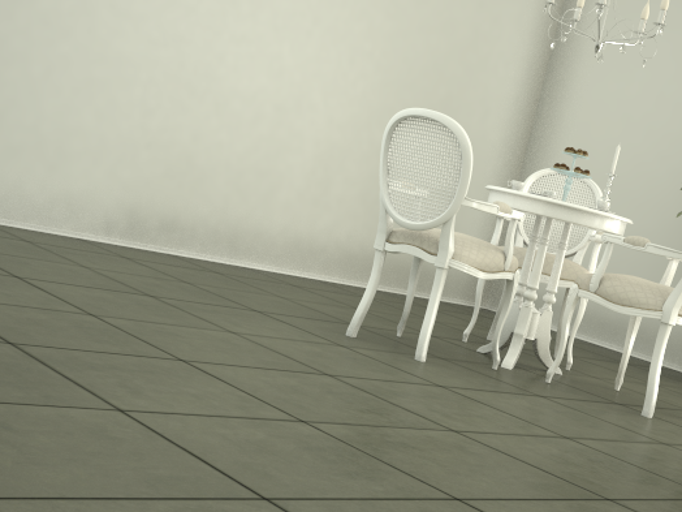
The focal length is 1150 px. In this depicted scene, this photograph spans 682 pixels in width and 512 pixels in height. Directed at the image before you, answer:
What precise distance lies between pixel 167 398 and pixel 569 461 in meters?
1.28

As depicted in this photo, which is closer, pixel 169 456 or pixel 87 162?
pixel 169 456

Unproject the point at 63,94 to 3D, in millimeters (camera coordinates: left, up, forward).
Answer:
(1542, 896, 6360)

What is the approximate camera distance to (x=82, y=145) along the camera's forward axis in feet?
21.3

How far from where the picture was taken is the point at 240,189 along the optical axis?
7272 millimetres

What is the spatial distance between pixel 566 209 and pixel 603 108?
339 cm

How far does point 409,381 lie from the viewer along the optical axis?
4330 millimetres

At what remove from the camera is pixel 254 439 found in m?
2.79

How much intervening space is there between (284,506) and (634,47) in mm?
6770

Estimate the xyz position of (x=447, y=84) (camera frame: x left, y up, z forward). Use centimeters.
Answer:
(-76, 124, 826)

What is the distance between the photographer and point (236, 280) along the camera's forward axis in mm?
6406

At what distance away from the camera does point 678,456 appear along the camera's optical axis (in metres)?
4.14

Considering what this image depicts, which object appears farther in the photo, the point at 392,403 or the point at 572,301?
the point at 572,301

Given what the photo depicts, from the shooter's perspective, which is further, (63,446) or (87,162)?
(87,162)

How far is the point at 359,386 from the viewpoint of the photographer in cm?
394

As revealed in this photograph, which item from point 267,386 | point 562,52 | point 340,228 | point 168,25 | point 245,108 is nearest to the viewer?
point 267,386

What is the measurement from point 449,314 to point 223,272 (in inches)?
68.8

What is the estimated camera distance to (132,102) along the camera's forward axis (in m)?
6.65

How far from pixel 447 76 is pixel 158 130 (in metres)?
2.41

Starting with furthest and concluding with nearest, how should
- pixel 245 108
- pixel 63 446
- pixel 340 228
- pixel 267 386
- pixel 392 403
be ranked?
pixel 340 228
pixel 245 108
pixel 392 403
pixel 267 386
pixel 63 446

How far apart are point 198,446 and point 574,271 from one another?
379 cm

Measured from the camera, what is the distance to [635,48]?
8.35m

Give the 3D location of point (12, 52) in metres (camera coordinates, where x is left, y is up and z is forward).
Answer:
(1.76, 1.09, 6.12)
